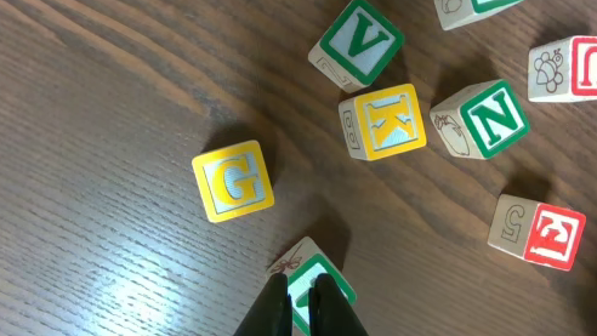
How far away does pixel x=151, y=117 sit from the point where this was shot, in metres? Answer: Estimated at 0.194 metres.
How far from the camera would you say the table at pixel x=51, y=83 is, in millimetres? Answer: 186 millimetres or so.
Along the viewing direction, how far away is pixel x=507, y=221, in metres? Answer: It's roughly 0.212 metres from the lens.
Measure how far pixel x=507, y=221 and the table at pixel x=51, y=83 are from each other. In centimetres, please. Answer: Around 24.2 centimetres.
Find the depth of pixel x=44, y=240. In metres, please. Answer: Somewhere near 0.191 metres.
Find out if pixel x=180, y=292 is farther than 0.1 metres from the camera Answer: Yes.
